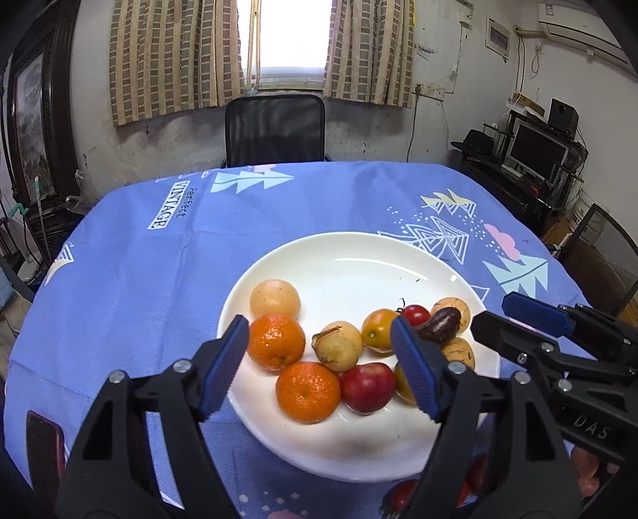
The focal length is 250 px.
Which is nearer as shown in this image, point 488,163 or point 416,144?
point 488,163

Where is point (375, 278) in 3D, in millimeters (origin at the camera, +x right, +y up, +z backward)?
(63, -28, -266)

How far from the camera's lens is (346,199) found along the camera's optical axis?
1.329ft

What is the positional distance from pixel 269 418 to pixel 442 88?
1.617m

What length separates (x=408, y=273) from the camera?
270mm

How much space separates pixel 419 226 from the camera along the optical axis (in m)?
0.354

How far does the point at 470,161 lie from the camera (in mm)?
1200

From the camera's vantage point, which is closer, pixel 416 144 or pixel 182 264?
pixel 182 264

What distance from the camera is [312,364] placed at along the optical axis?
0.497 ft

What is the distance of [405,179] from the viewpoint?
18.86 inches

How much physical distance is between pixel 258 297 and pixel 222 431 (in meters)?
0.118

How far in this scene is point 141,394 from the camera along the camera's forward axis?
56mm

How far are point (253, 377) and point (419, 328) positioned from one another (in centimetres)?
13.3

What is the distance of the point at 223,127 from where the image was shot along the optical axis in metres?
1.019

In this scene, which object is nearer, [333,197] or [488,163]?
[333,197]

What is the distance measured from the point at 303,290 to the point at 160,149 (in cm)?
122.4

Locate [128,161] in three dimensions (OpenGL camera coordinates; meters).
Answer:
(-1.015, 0.491, -0.950)
